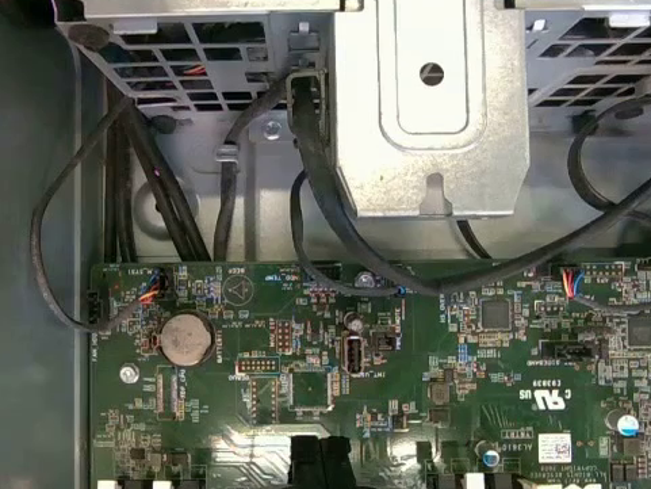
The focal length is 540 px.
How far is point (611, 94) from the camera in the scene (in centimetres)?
21.3

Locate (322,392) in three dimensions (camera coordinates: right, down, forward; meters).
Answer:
(-0.001, 0.058, 0.213)

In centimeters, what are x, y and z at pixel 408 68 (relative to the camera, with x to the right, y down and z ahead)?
(2.1, -4.4, 13.7)

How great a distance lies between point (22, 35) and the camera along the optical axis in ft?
0.547

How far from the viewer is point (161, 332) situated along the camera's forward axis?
206 millimetres

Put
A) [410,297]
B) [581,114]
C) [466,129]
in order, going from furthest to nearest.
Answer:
1. [581,114]
2. [410,297]
3. [466,129]

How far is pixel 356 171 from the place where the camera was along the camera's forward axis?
0.135 metres

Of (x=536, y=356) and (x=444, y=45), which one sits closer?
(x=444, y=45)

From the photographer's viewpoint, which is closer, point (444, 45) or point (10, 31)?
point (444, 45)

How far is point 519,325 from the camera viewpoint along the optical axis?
0.715 ft

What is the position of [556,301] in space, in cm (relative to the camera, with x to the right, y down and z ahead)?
(9.2, 2.3, 21.9)

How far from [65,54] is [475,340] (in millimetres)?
193

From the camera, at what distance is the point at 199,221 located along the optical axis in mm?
230

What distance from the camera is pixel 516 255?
0.763 feet

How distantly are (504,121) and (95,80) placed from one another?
16.1 cm

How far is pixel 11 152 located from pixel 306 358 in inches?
5.02

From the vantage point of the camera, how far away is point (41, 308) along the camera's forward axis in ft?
0.578

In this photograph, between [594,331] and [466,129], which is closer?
[466,129]

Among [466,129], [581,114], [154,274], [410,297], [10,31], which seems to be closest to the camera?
[466,129]

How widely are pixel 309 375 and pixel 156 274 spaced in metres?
0.072

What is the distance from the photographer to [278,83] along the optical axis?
0.186 metres

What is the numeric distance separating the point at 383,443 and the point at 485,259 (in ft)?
0.273

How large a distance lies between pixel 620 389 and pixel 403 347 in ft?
0.286
